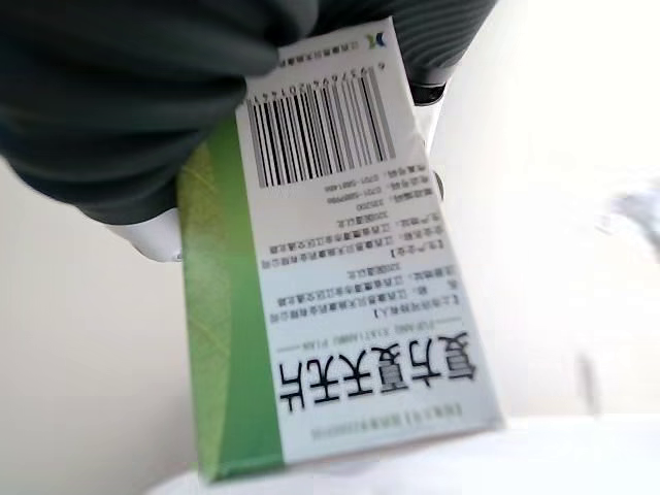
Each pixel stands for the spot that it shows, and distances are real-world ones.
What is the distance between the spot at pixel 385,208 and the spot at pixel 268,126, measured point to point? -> 3.1cm
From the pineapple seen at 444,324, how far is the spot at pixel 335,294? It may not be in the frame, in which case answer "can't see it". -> can't see it
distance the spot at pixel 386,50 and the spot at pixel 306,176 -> 3.2cm
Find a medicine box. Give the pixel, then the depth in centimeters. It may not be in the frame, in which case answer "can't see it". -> 340,269, 6.1cm
